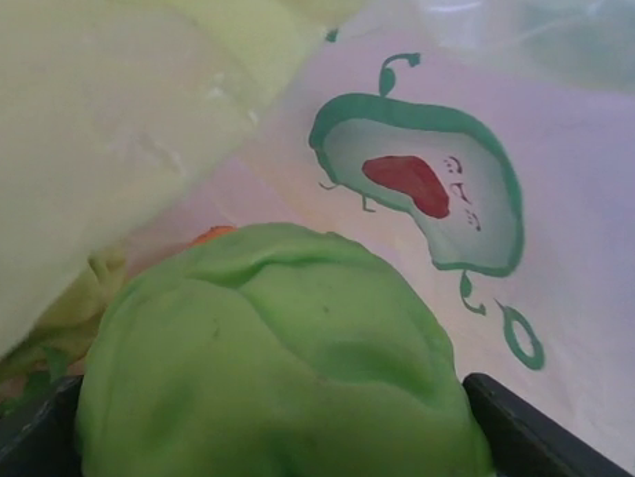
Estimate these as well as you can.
Operator: Where along the depth axis is the surface at (x=36, y=468), counting from the camera? (Unit: m)
Robot: about 0.069 meters
Operator: Along the viewing direction, how far away is the surface at (x=245, y=397)? (Unit: m)
Robot: about 0.065 meters
Operator: How much distance separates the camera from the surface at (x=376, y=439)? (Unit: m)
Robot: about 0.067 meters
Operator: Let me know the depth of the surface at (x=521, y=469). (Unit: m)
Robot: about 0.073 meters
